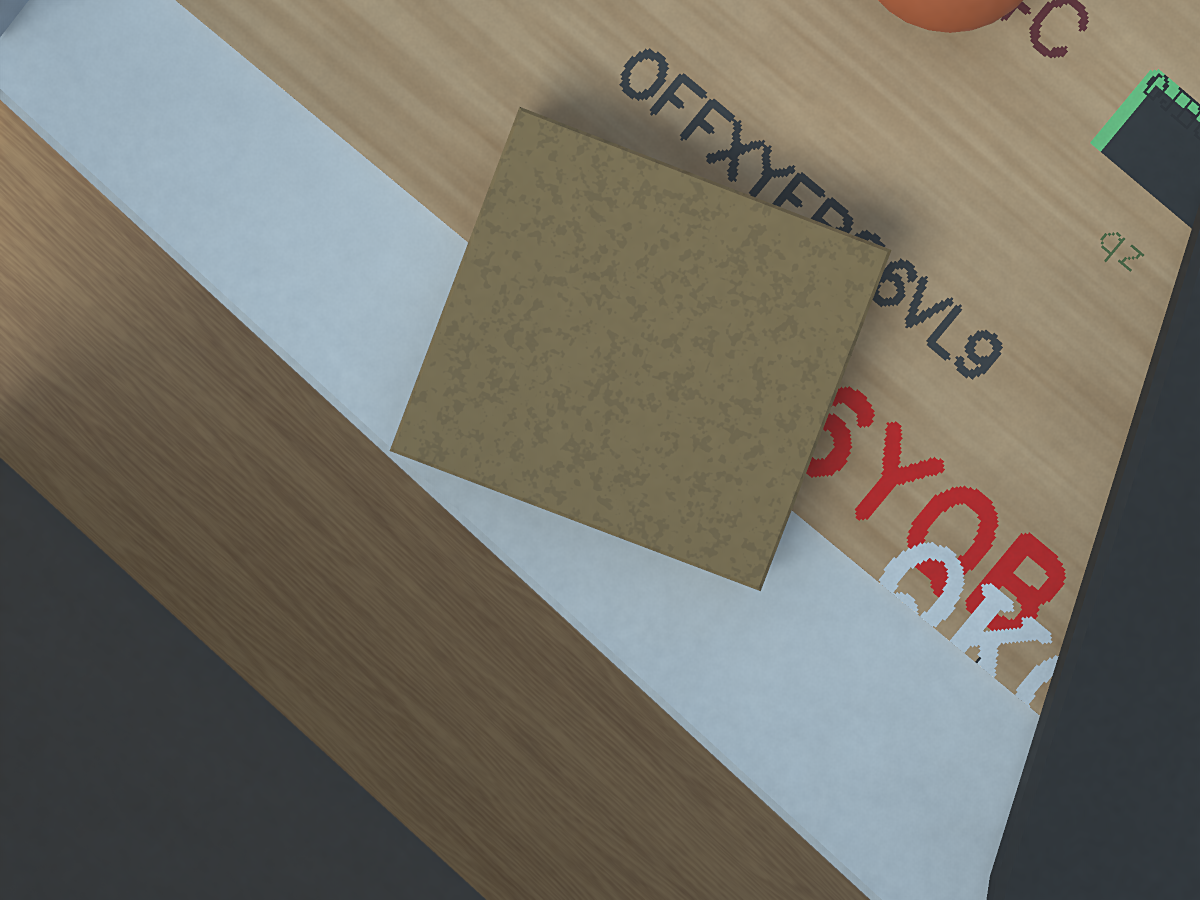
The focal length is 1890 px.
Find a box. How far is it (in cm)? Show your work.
Location: (640, 349)
Edges: (455, 279), (826, 419)
Span in the image = sqrt((826 - 455)^2 + (419 - 279)^2) = 397 px
Physical span: about 8.6 cm
Depth = focal length * physical span / span in the image = 1890 * 8.6 / 397 = 40.9 cm
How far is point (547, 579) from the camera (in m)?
0.435
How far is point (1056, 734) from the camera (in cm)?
42.7
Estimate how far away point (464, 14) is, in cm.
42.9
